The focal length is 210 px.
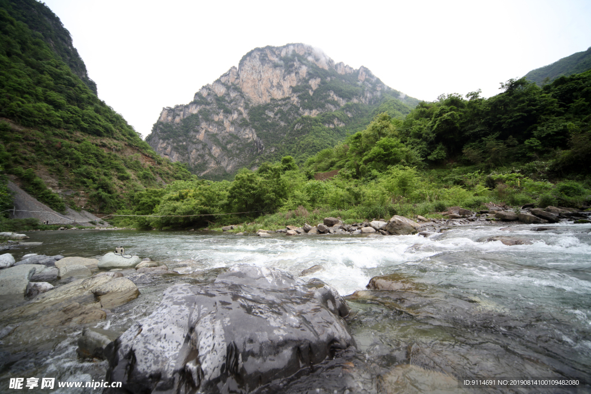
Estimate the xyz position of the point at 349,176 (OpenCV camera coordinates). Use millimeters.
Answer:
(8086, -3114, 31453)

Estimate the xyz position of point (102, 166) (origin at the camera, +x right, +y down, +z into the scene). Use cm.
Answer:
(-4199, -665, 4566)

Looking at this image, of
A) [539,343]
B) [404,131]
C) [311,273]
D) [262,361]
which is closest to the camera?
[262,361]

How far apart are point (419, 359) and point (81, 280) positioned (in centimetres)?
632

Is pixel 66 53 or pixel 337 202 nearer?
pixel 337 202

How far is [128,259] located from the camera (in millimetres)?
6934

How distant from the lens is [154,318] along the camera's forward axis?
6.59ft

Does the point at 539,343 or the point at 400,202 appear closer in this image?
the point at 539,343

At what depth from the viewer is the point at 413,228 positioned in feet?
35.9

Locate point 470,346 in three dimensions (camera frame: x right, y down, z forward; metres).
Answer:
(1.87, 1.60, 2.24)

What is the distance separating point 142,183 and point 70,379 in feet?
196

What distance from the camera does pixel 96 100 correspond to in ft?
198

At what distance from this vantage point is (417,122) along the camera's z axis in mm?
31547

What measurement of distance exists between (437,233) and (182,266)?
10.5 meters

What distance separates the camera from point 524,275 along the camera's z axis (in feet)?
13.1

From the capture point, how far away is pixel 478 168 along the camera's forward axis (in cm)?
2284

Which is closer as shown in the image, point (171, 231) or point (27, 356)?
point (27, 356)

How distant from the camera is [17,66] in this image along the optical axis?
46250 mm

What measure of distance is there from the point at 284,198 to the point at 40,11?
125 metres

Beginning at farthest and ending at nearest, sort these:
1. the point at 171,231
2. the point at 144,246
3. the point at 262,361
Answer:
1. the point at 171,231
2. the point at 144,246
3. the point at 262,361

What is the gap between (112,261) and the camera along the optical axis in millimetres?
6738

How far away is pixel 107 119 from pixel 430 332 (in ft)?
267

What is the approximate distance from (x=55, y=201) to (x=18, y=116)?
71.6 feet
